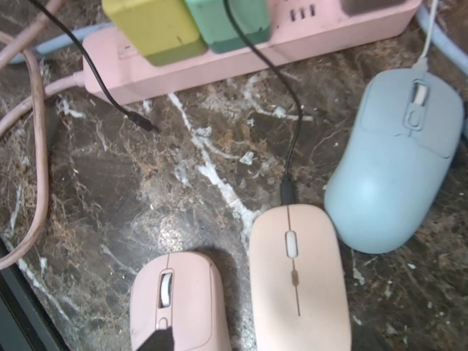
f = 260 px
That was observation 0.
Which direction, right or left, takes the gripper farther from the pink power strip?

Left.

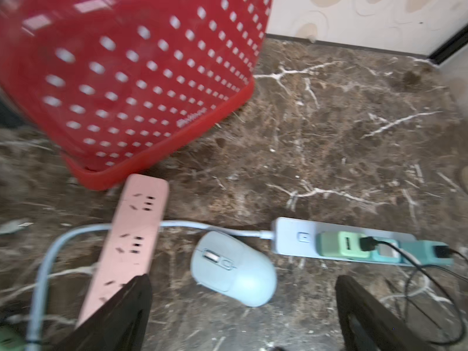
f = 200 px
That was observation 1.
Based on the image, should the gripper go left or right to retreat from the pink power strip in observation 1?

Right.

